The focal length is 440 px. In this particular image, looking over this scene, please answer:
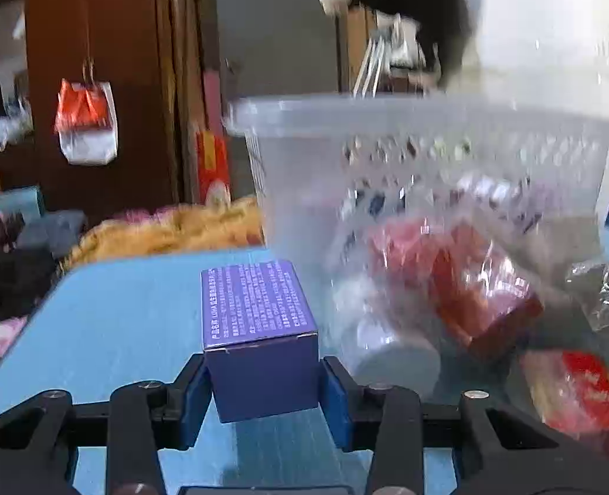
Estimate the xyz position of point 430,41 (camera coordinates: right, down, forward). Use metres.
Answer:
(0.422, -0.671, 1.274)

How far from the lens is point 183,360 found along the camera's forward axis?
0.753ft

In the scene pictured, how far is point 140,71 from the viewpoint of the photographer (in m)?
2.100

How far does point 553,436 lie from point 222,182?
2.609 m

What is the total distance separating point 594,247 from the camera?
230 millimetres

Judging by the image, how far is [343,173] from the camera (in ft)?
0.736

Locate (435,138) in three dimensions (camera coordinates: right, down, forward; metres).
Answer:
(0.071, -0.059, 0.223)

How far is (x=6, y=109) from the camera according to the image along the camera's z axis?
7.154ft

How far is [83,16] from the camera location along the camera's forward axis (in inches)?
74.92

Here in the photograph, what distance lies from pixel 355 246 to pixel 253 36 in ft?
8.480

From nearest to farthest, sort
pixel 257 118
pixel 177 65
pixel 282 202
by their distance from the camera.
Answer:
pixel 257 118 → pixel 282 202 → pixel 177 65

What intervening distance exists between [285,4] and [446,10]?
1.522 metres

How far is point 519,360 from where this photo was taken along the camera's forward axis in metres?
0.180

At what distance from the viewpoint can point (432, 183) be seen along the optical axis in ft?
0.769

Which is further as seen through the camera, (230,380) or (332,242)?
(332,242)

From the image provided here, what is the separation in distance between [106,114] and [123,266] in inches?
81.04

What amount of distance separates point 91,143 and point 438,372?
7.723 feet

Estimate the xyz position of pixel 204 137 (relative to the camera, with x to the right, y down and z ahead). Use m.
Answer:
(-0.575, -0.649, 2.463)

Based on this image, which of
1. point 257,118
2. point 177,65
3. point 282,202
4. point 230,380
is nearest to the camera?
point 230,380

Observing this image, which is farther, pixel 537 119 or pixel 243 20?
pixel 243 20

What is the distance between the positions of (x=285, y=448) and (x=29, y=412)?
0.117 meters

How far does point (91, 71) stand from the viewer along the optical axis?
2024mm
